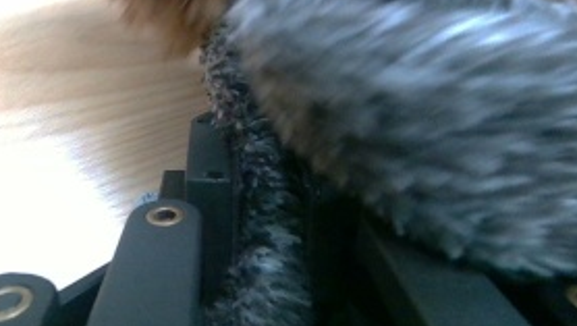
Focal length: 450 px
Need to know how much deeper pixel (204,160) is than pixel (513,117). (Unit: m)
~0.023m

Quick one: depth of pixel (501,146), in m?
~0.067m

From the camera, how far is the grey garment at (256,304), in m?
~0.083m

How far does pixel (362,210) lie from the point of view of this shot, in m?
~0.081m

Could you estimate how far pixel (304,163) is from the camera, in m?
~0.086m

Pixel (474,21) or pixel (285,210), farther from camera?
pixel (285,210)

